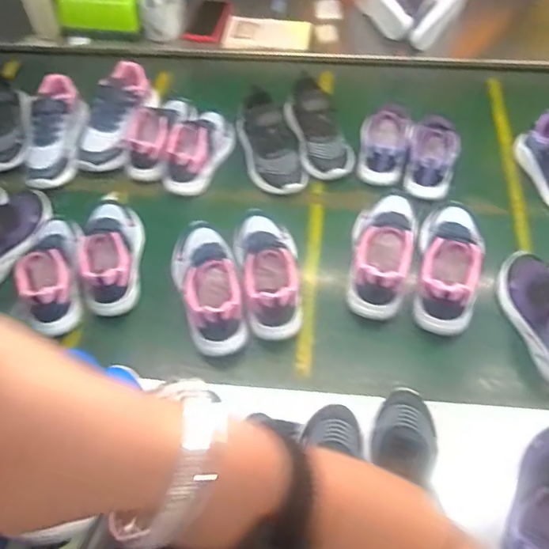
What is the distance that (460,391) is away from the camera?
81.0 centimetres

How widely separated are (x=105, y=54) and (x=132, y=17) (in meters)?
0.111

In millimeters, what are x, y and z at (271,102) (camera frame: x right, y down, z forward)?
(-5, -309, 967)

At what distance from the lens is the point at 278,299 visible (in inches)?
29.19

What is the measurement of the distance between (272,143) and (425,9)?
0.446 meters

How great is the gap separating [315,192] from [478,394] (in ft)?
1.411

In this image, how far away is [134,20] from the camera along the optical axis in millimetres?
1161

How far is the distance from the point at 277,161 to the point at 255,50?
0.342 m

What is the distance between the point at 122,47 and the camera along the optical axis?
3.914 ft

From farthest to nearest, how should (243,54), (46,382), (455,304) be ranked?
(243,54) → (455,304) → (46,382)

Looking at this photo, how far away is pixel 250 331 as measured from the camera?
78.9cm

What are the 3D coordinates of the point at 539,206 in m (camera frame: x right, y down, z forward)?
(0.462, -0.118, 0.942)

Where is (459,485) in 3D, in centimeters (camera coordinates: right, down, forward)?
(22.5, 25.7, 65.6)

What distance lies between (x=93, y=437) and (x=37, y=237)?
786 millimetres

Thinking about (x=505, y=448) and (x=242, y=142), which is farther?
(x=242, y=142)

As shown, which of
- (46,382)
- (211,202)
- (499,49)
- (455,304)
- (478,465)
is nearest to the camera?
(46,382)

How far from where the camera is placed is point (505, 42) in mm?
1430

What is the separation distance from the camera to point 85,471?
0.168 meters

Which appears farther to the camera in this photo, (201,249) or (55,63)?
(55,63)

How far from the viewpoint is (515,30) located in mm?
1409

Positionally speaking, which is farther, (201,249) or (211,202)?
(211,202)

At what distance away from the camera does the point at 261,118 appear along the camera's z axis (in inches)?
37.73

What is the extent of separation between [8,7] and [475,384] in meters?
1.524
